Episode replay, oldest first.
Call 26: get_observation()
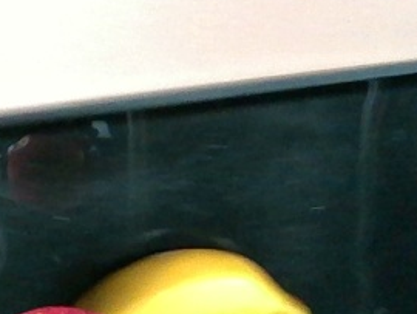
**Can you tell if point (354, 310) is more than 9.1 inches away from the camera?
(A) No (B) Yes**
(B) Yes

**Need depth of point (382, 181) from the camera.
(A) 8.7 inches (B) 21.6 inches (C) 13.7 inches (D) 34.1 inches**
(C) 13.7 inches

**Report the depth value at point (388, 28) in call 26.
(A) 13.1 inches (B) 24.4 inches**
(A) 13.1 inches

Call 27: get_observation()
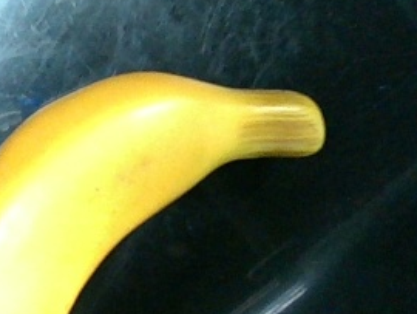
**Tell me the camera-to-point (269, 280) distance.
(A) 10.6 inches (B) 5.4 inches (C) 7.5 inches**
(C) 7.5 inches

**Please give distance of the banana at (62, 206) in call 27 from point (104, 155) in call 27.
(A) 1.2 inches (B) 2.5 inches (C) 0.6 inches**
(C) 0.6 inches

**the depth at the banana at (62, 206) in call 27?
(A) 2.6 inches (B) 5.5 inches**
(B) 5.5 inches

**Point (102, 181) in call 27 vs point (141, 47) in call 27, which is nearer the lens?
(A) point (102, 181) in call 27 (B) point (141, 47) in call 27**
(A) point (102, 181) in call 27

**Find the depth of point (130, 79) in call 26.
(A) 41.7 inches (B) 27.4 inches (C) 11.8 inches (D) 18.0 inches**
(C) 11.8 inches

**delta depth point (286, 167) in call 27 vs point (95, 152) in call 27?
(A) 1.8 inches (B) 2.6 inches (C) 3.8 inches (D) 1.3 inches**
(A) 1.8 inches

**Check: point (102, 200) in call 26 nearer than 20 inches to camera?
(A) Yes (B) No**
(A) Yes

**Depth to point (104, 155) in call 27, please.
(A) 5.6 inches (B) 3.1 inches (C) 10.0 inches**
(A) 5.6 inches

